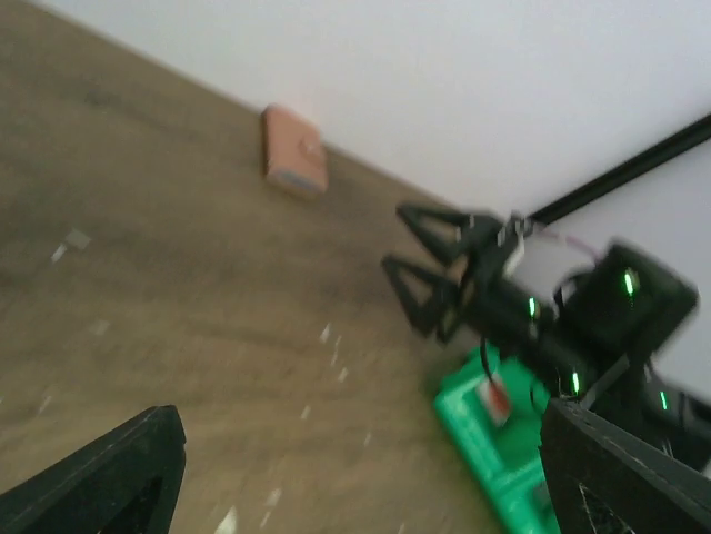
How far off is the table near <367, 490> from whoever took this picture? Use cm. Somewhere near 40 cm.
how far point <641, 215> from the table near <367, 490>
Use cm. Approximately 67 cm.
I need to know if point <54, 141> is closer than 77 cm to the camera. yes
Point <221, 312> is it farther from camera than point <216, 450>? yes
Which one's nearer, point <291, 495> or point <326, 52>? It looks like point <291, 495> is nearer.
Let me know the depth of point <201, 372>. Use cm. 34 cm, roughly.
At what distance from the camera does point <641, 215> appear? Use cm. Roughly 75 cm.
